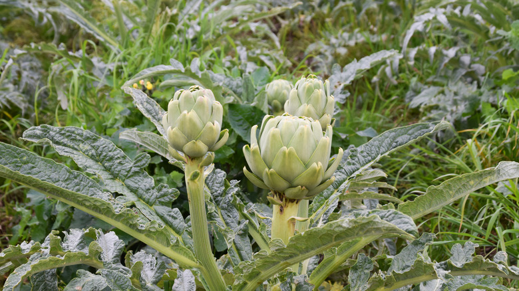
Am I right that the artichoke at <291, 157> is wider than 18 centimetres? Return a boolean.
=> false
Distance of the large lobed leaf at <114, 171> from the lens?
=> 90.3 centimetres
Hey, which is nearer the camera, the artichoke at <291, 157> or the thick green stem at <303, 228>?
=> the artichoke
